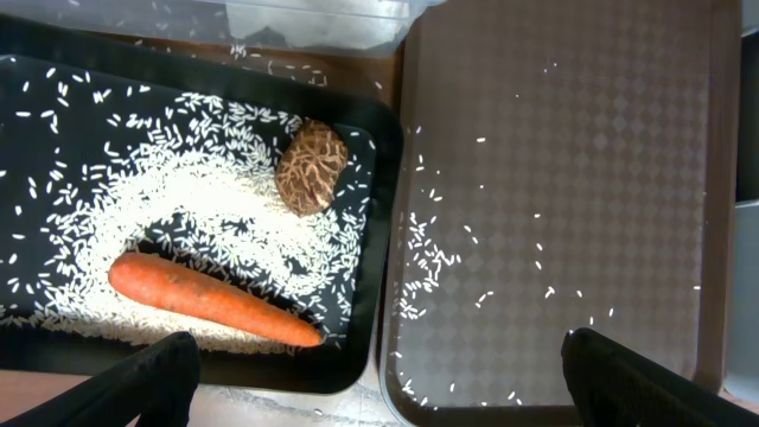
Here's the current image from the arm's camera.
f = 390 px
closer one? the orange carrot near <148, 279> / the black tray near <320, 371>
Looks like the orange carrot.
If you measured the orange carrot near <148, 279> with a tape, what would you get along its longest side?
Looks like 12.6 centimeters.
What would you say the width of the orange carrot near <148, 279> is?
My estimate is 2.4 centimeters.
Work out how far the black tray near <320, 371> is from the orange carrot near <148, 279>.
Somewhere around 12.4 centimeters.
